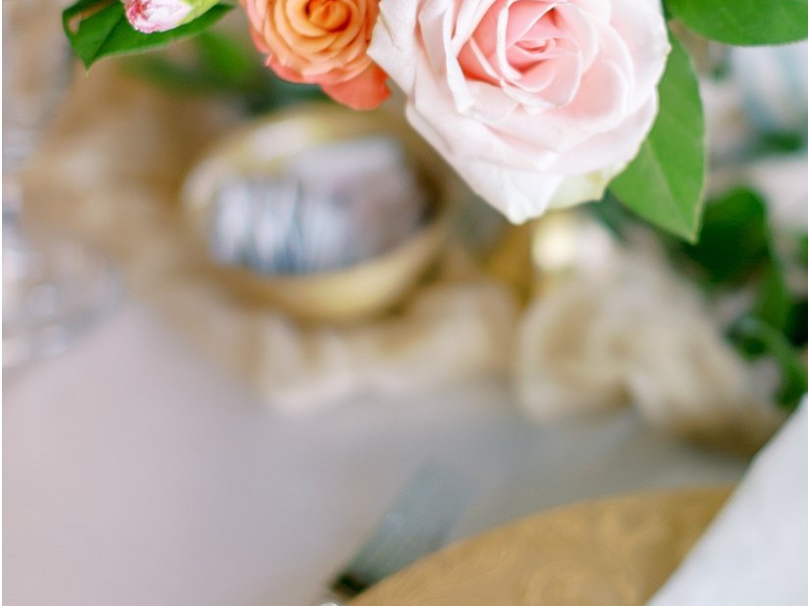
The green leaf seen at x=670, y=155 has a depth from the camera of nineteen inches.
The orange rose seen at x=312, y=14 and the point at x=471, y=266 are nine inches apart.
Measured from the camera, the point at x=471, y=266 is twenty-seven inches away.
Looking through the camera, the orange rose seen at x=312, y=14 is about eighteen inches away.
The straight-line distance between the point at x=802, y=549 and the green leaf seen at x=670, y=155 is five inches.
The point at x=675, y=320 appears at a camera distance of twenty-four inches.
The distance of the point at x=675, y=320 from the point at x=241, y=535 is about seven inches.
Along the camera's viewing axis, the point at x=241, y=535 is twenty-three inches out.
